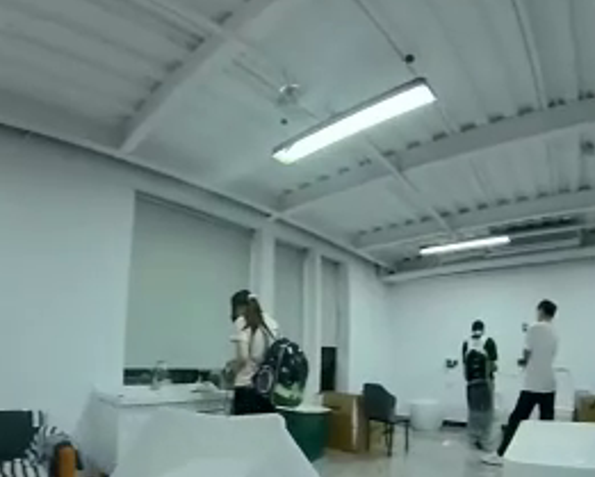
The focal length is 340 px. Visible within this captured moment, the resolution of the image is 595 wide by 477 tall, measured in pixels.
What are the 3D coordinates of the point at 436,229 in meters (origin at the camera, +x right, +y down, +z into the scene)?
(1.817, -0.161, 4.592)

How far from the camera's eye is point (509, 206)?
4.075 m

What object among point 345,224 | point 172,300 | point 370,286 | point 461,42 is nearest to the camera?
point 461,42

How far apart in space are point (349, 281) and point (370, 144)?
2801mm

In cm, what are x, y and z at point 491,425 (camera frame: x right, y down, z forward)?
(249.7, 213.1, 369.5)

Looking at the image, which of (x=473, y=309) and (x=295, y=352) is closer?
(x=295, y=352)

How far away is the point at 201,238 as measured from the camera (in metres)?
3.479

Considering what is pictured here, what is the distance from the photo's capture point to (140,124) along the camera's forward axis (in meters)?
2.362

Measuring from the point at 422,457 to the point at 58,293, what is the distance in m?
4.010

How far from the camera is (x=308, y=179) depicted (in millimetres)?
3724

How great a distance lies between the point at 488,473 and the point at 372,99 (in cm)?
334.1

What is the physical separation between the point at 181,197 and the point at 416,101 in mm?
2186

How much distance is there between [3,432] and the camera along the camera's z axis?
144.6 centimetres

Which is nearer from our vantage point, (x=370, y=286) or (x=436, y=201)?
(x=436, y=201)

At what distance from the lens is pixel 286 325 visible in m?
4.226

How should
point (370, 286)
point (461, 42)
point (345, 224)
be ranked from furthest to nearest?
point (370, 286) → point (345, 224) → point (461, 42)

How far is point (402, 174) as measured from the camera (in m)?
3.209

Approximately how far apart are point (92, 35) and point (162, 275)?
199.3 centimetres

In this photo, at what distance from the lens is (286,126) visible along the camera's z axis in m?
2.852

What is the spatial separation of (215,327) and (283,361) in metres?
1.511

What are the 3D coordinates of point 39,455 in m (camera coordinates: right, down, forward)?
(-1.493, 1.214, 1.382)

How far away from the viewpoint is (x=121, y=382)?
228.5 centimetres

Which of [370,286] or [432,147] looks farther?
[370,286]
